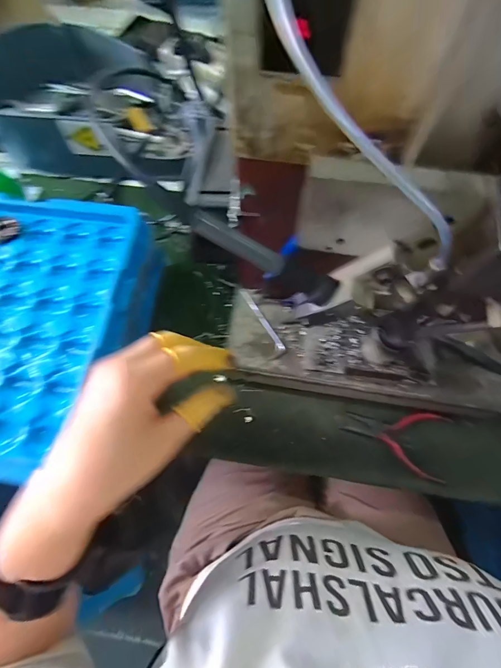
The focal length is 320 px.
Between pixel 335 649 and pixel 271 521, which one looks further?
pixel 271 521

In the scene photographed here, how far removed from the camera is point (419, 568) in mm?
272

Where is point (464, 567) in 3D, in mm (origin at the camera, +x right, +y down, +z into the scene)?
(185, 202, 278)

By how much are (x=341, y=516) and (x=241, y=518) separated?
156 mm

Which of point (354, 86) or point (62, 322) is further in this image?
point (62, 322)

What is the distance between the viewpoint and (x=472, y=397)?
1.074ft

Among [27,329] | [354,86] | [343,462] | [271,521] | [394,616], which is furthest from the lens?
[271,521]

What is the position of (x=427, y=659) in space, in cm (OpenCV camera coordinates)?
(10.9, 20.1, 19.9)

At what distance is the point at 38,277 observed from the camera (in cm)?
33.1

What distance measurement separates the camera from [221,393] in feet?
0.734

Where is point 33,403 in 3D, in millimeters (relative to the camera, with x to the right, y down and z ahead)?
(-192, 62, 283)

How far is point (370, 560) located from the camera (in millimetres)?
275

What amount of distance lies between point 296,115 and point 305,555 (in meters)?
0.330

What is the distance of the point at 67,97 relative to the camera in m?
0.552

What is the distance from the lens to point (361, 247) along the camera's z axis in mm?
211

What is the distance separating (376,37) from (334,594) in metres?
0.353

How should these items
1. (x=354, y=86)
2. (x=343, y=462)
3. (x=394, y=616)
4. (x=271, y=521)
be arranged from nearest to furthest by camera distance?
(x=354, y=86) < (x=394, y=616) < (x=343, y=462) < (x=271, y=521)

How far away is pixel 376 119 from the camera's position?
0.634 feet

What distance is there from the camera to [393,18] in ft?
0.509

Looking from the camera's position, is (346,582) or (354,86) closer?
(354,86)

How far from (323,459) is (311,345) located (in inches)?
5.11

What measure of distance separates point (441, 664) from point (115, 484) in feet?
0.747
